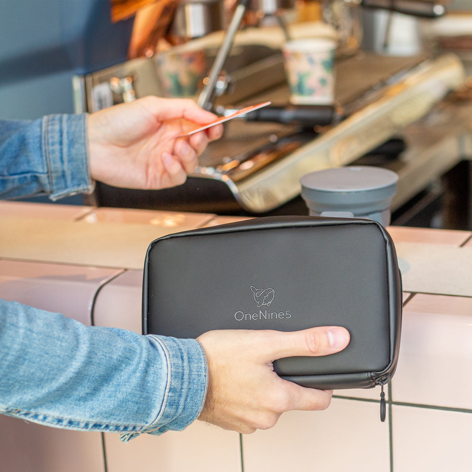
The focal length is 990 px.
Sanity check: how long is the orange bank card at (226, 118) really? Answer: Approximately 95 millimeters.
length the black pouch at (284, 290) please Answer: Approximately 211 millimeters.
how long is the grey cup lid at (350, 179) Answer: Approximately 89 millimeters.
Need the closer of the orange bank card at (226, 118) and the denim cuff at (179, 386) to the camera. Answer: The denim cuff.
